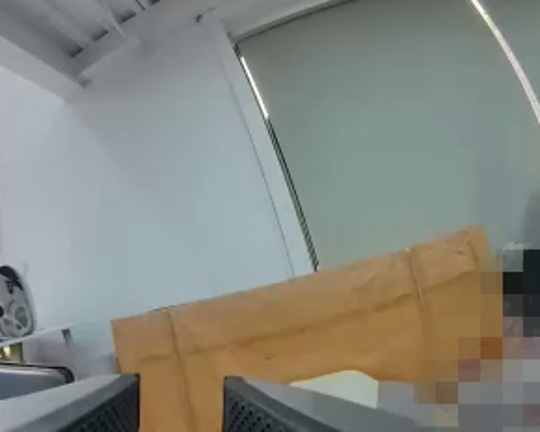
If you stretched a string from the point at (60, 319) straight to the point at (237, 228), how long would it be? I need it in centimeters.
roughly 142.2 cm
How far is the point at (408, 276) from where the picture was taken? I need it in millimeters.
roughly 1261 mm
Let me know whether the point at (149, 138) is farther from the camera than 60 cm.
yes
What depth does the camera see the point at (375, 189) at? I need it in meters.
roughly 1.539 m
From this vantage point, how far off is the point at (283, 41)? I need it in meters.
roughly 1.689 m
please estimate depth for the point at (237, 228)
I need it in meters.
roughly 1.430 m
